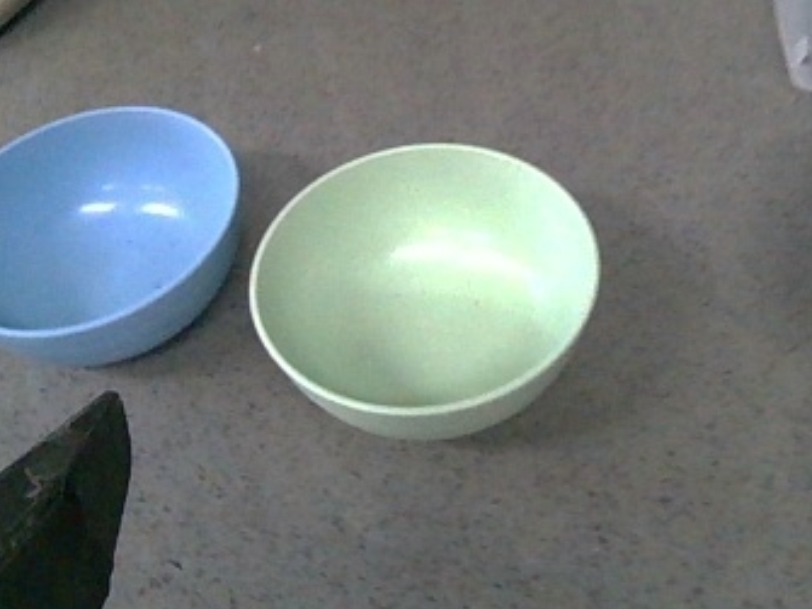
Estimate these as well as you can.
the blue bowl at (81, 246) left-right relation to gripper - Left
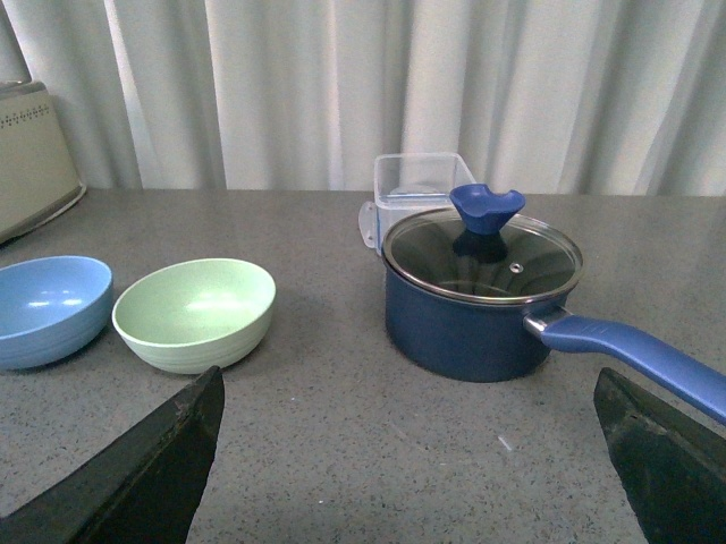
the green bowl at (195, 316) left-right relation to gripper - Left
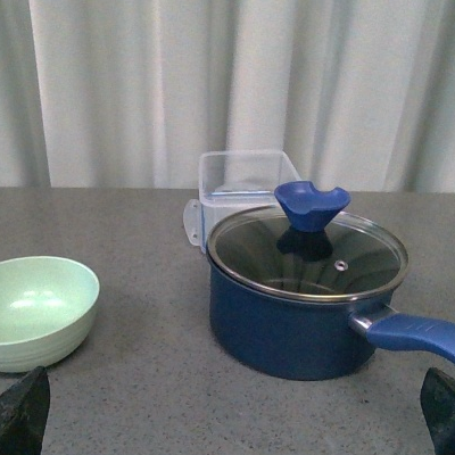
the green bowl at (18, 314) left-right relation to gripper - Left
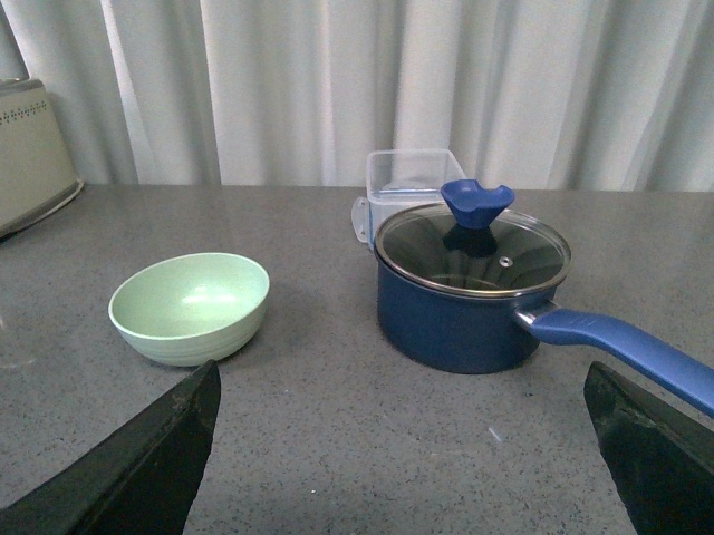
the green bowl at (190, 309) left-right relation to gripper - Left
